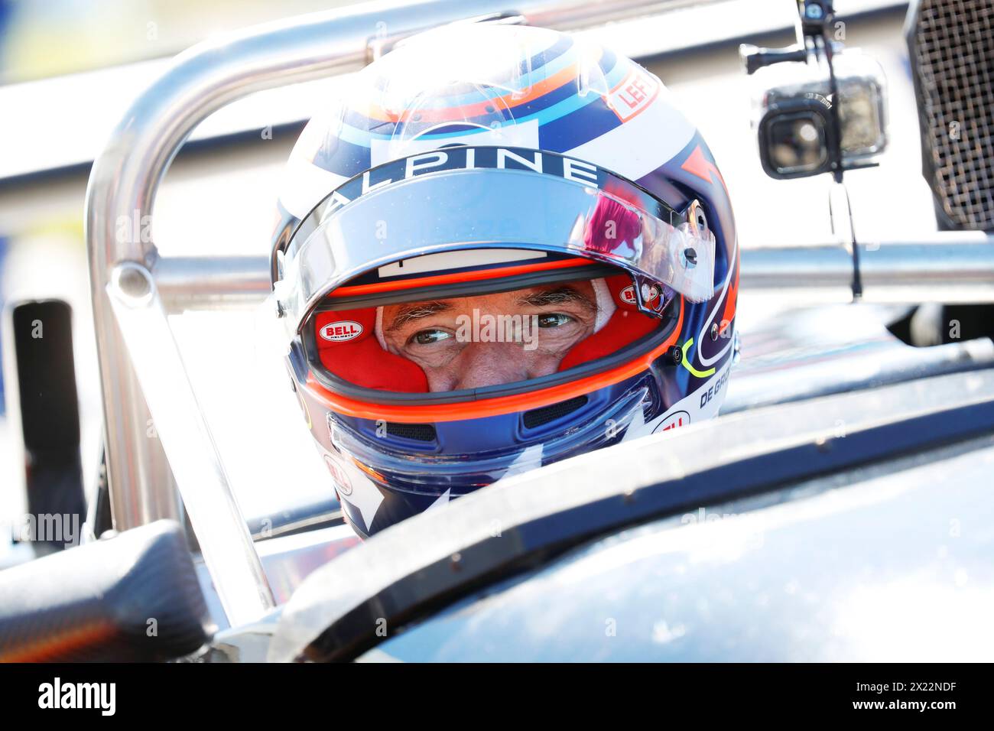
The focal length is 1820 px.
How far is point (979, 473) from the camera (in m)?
0.647
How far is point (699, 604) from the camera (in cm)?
61.4
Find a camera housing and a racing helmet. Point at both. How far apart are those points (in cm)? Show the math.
Camera housing: pixel (820, 115), depth ≈ 113.5 cm
Racing helmet: pixel (485, 225), depth ≈ 90.7 cm
Gap across the image ≈ 22.5 cm
Depth gap = 113.5 − 90.7 = 22.8 cm
Total distance = √(gap across the image² + depth gap²) = √(22.5² + 22.8²) = 32.0 cm
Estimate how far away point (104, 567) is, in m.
0.628
